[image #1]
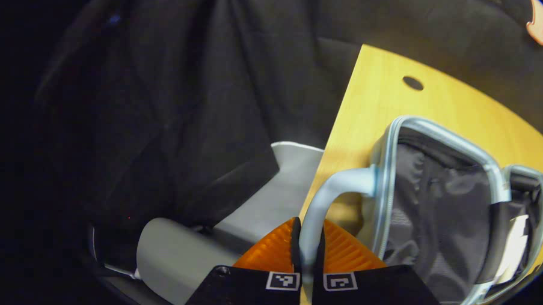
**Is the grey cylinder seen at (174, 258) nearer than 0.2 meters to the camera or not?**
no

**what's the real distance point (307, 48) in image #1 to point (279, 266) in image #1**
0.606 meters

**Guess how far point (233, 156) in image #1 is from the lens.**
0.764 meters

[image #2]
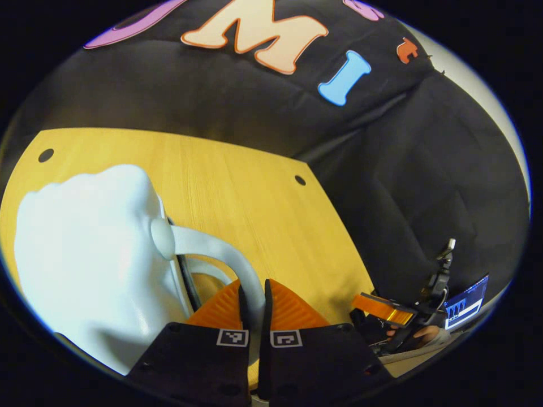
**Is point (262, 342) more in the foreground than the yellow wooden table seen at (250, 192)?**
yes

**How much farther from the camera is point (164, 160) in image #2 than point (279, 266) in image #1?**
0.305 meters

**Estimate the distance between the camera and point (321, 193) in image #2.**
0.748 meters

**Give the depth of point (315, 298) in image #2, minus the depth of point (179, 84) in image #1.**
-0.061 meters

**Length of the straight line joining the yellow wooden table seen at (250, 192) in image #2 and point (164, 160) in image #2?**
0.252 meters

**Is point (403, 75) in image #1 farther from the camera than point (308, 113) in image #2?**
no

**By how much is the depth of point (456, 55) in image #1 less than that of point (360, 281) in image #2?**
0.249 meters

